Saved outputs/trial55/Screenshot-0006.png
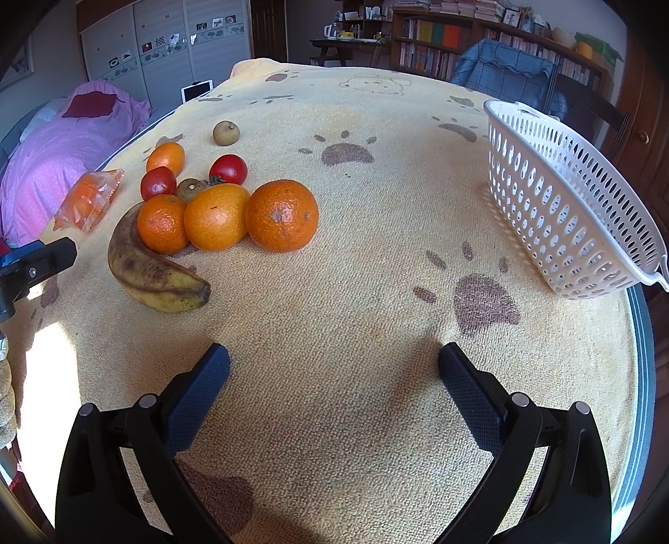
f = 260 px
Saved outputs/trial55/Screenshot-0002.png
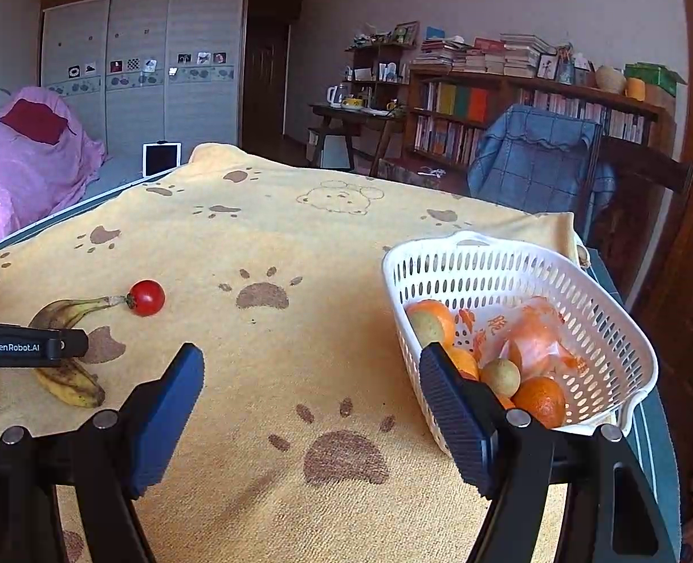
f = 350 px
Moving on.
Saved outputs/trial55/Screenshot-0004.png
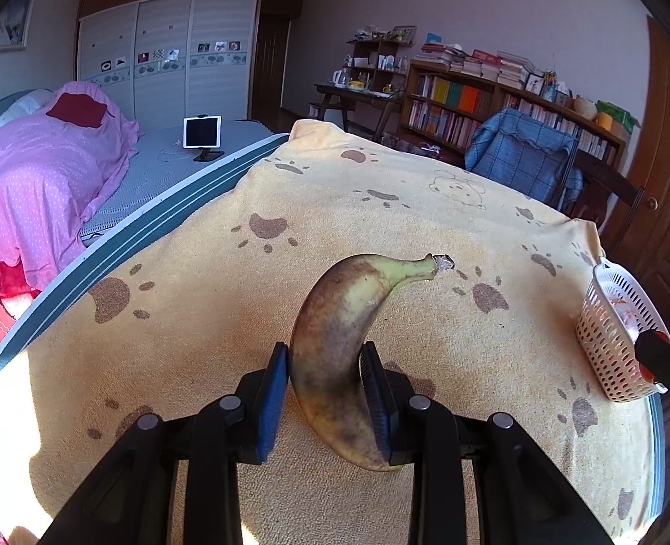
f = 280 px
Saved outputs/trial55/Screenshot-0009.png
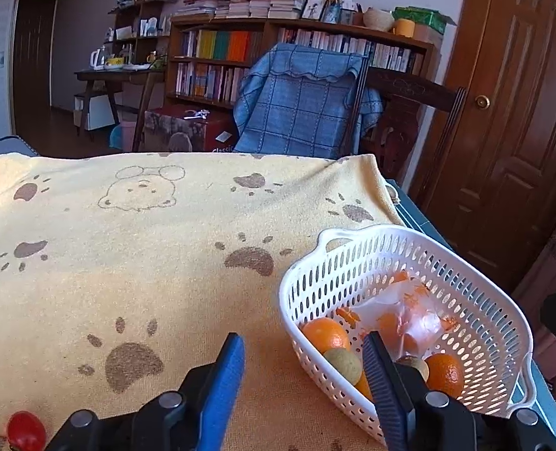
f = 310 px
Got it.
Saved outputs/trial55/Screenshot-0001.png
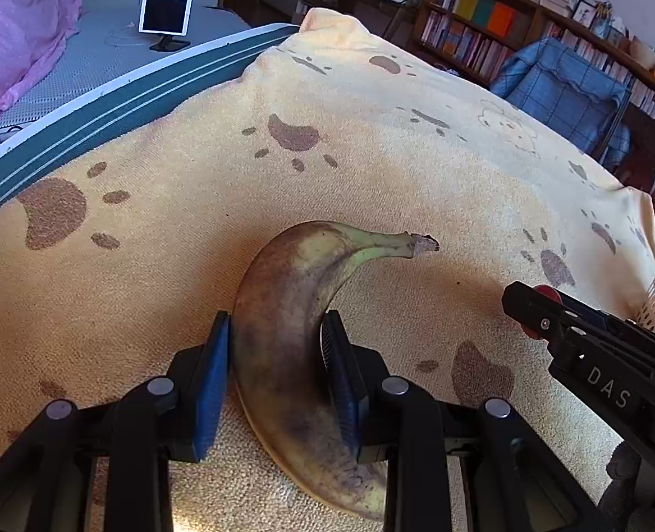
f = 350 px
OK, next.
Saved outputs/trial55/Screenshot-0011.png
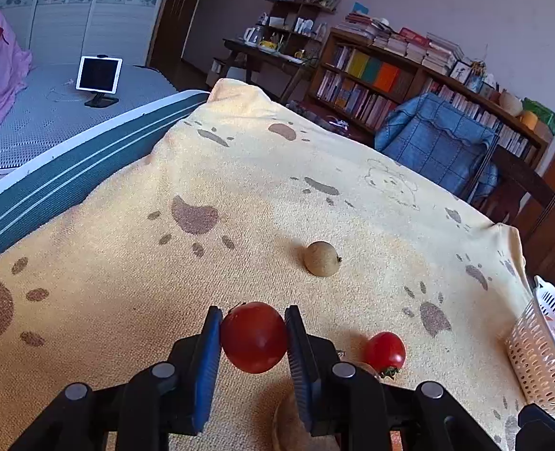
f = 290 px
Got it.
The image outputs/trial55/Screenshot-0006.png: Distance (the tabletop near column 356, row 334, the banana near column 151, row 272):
10.8 cm.
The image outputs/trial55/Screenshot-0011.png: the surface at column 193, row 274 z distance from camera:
18.1 cm.
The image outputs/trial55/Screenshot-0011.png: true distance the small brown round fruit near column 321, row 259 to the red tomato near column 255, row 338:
11.7 cm.
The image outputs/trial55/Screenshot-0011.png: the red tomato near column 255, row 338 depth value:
10.6 cm.
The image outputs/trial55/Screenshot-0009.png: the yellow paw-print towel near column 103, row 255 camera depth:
26.2 cm.
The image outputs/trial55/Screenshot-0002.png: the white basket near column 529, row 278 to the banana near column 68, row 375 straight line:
33.5 cm.
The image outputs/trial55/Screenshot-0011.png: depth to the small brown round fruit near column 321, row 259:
21.4 cm.
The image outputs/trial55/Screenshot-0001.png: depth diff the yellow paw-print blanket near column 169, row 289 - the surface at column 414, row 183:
-10.2 cm.
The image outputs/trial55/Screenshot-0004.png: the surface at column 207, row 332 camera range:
17.6 cm.
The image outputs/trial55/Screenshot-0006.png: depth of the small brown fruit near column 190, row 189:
15.0 cm.
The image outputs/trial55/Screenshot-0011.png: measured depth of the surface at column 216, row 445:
10.8 cm.
